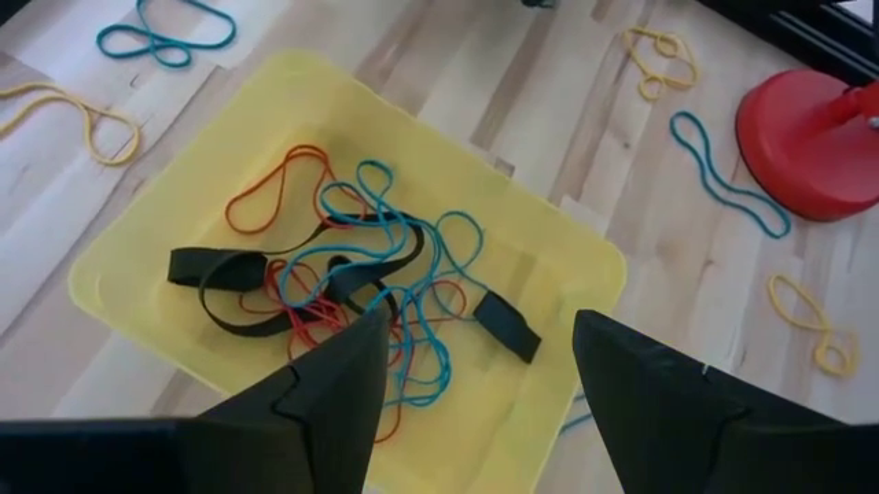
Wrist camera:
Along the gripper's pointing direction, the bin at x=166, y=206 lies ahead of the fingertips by 6.5 in.
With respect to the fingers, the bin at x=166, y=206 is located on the left.
